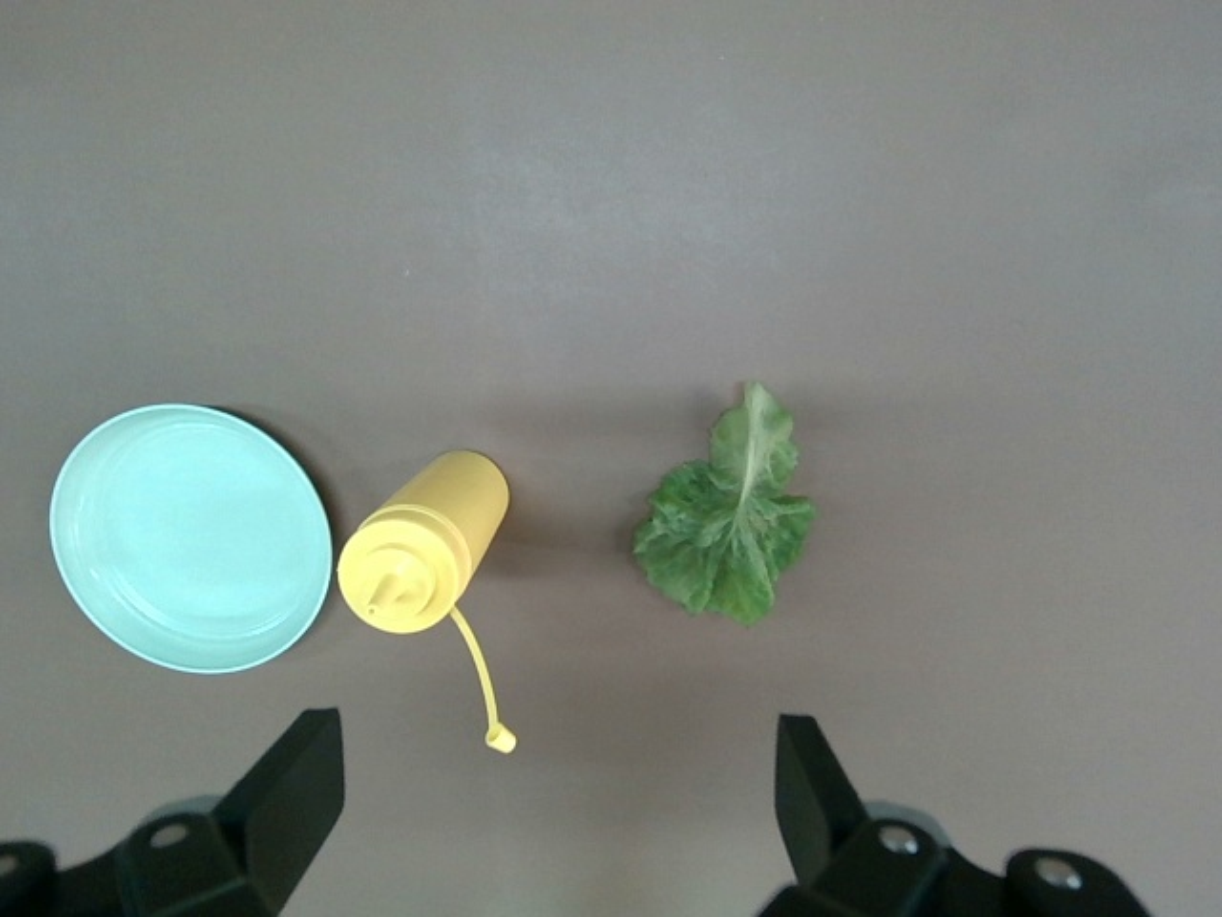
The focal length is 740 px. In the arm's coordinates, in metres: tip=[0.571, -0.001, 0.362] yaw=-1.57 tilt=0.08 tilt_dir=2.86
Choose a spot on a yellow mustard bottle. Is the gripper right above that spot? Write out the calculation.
Yellow mustard bottle: at (409, 562)
Going straight down, the gripper lands at: (606, 447)
Gap right in the image ≈ -0.092 m
Gap up in the image ≈ -0.026 m
Image right, in the arm's axes = (cos(yaw), sin(yaw)) = (cos(-1.57), sin(-1.57)) = (0.001, -1.000)
Image up, in the arm's axes = (-sin(yaw), cos(yaw)) = (1.000, 0.001)
Move = gap right · image right + gap up · image up = -0.092 · (0.001, -1.000) + (-0.026) · (1.000, 0.001) = (-0.026, 0.092) m
New position = tip + move = (0.571, -0.001) + (-0.026, 0.092) = (0.545, 0.091) m
Length of the move = √((-0.026)² + 0.092²) = 0.096 m
Lined up (within 0.02 m)? 0.096 ≥ 0.02, so no
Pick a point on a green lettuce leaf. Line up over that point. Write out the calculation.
Green lettuce leaf: at (722, 530)
Going straight down, the gripper lands at: (606, 447)
Gap right in the image ≈ 0.080 m
Gap up in the image ≈ -0.056 m
Image right, in the arm's axes = (cos(yaw), sin(yaw)) = (cos(-1.57), sin(-1.57)) = (0.001, -1.000)
Image up, in the arm's axes = (-sin(yaw), cos(yaw)) = (1.000, 0.001)
Move = gap right · image right + gap up · image up = 0.080 · (0.001, -1.000) + (-0.056) · (1.000, 0.001) = (-0.056, -0.080) m
New position = tip + move = (0.571, -0.001) + (-0.056, -0.080) = (0.515, -0.081) m
Length of the move = √((-0.056)² + (-0.080)²) = 0.098 m
Lined up already (within 0.02 m)? 0.098 ≥ 0.02, so no
